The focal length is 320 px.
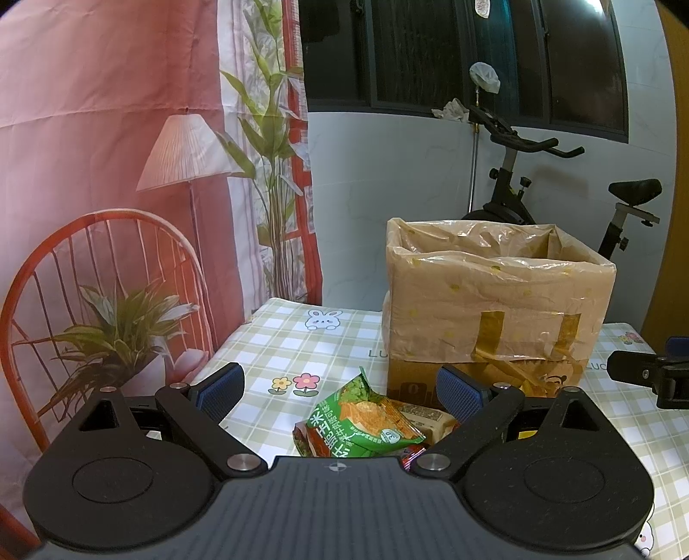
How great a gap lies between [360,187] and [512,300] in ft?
3.675

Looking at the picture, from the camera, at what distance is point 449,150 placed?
4.991ft

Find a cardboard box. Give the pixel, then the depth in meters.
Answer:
[495,309], 0.328 meters

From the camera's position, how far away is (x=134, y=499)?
0.135ft

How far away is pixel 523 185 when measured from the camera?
1174 mm

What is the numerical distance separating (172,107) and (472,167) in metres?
1.652

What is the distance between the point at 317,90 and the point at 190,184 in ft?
3.493

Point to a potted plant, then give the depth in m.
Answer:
(116, 328), 0.376 m

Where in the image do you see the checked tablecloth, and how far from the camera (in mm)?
[301, 341], 584 mm

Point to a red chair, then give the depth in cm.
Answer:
(100, 275), 34.3 cm

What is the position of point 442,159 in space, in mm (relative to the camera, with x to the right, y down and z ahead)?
(540, -686, 1516)

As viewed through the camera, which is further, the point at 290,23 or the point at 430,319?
the point at 290,23

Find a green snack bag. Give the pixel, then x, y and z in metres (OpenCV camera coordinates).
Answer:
[365,423], at (0.029, 0.140, 0.319)

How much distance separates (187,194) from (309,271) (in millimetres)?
510

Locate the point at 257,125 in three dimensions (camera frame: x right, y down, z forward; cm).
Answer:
(-18.2, -37.2, 63.9)

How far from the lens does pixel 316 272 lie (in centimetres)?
99.2

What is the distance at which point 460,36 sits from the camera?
1.391 m

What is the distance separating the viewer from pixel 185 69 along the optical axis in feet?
1.319

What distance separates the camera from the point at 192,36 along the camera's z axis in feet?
1.269

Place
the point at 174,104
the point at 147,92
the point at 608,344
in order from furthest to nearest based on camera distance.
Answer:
the point at 608,344
the point at 174,104
the point at 147,92

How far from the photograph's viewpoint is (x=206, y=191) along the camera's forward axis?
0.527 m

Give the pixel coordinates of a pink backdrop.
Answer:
[86, 108]

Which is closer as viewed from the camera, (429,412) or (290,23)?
(429,412)
